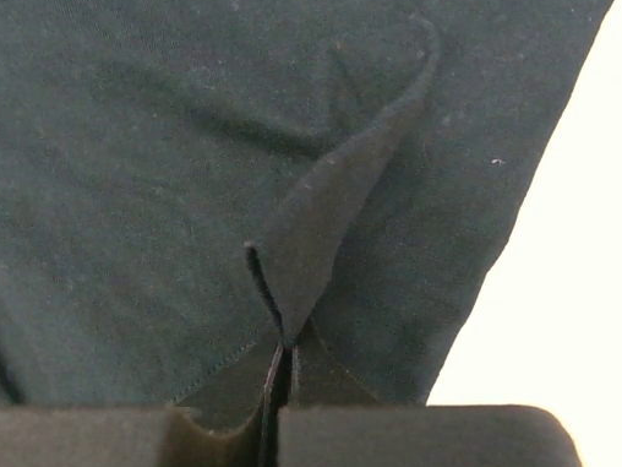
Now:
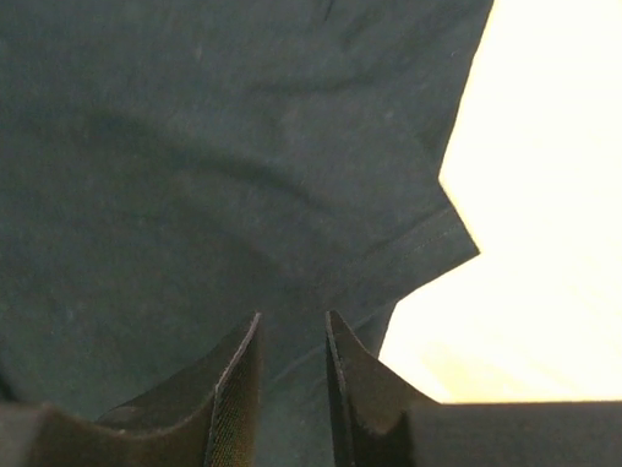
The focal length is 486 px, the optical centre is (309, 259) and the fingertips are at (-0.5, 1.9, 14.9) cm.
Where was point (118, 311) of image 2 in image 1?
[121, 288]
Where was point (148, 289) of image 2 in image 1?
[157, 268]
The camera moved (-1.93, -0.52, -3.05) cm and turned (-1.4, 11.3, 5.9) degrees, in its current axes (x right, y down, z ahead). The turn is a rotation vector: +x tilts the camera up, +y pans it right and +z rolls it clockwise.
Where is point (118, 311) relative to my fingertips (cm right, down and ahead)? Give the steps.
Same point in image 1: (121, 288)
Lens distortion: small
With the camera's turn undone = (121, 288) rotated by (1.4, -11.3, -5.9) degrees = (5, 305)
Shift in x = 5 - 118 = -113 px
Pixels from centre = 5 - 309 = -304 px
Depth = (focal length * move right - pixels from centre * move ahead) / shift = (486 * (-1.93) - (-304) * (-3.05)) / (-113) = (-937.98 - 927.2) / (-113) = -1865.18 / (-113) = 16.5 cm
Right of the camera = (x - centre x) * depth / focal length = (118 - 309) * 16.5 / 486 = -6.5 cm
Down from the camera = (y - centre y) * depth / focal length = (311 - 259) * 16.5 / 486 = 1.8 cm
From the fingertips = (right, down, depth) - fingertips = (-6.5, 1.8, 16.5) - (-0.5, 1.9, 14.9) = (-6.0, -0.1, 1.6) cm
Would closing now pinch that exact spot? no
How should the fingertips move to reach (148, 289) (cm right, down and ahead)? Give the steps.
Same point in image 1: (157, 268)
Lens distortion: small
With the camera's turn undone = (157, 268) rotated by (1.4, -11.3, -5.9) degrees = (45, 279)
Shift in x = 45 - 148 = -103 px
Pixels from centre = 45 - 309 = -264 px
Depth = (focal length * move right - pixels from centre * move ahead) / shift = (486 * (-1.93) - (-264) * (-3.05)) / (-103) = (-937.98 - 805.2) / (-103) = -1743.18 / (-103) = 16.9 cm
Right of the camera = (x - centre x) * depth / focal length = (148 - 309) * 16.9 / 486 = -5.6 cm
Down from the camera = (y - centre y) * depth / focal length = (289 - 259) * 16.9 / 486 = 1.0 cm
From the fingertips = (right, down, depth) - fingertips = (-5.6, 1.0, 16.9) - (-0.5, 1.9, 14.9) = (-5.1, -0.9, 2.0) cm
Would closing now pinch that exact spot? no
